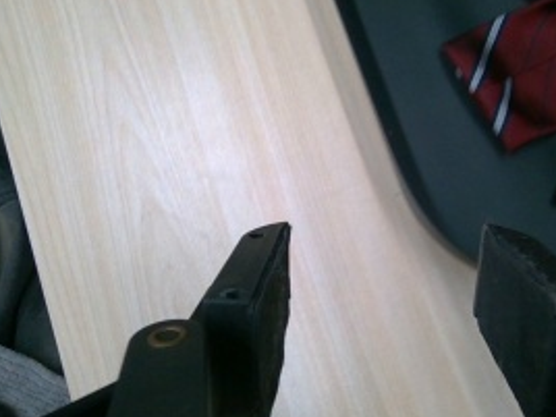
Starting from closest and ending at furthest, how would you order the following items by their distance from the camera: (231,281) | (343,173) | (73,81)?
(231,281), (343,173), (73,81)

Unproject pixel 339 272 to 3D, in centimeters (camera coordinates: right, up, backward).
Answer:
(3.1, -3.2, -22.0)

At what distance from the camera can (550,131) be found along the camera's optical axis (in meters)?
0.198

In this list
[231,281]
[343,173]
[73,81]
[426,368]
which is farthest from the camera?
[73,81]

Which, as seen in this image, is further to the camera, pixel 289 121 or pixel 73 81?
pixel 73 81

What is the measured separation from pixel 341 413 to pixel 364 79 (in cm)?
16.6

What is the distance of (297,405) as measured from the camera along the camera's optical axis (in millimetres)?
216

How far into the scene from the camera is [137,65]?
26.2 cm

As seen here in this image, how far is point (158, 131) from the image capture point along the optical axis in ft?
0.831

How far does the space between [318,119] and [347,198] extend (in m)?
0.044

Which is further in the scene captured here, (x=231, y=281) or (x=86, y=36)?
(x=86, y=36)

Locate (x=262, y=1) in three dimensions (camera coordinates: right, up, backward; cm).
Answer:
(-0.7, 11.2, -25.0)

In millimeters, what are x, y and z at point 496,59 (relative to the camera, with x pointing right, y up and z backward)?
(106, 73, -208)

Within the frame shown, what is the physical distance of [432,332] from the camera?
0.206 m

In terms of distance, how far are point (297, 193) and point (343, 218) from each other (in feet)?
0.087

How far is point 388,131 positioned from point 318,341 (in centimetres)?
10.9

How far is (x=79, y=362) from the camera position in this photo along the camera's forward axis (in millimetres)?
245

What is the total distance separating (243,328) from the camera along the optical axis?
0.071 meters

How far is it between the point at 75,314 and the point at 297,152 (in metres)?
0.144

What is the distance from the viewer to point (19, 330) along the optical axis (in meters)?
0.365

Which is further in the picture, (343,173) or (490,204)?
(343,173)

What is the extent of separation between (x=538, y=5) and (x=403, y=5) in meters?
0.065

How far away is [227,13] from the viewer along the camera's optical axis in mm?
254
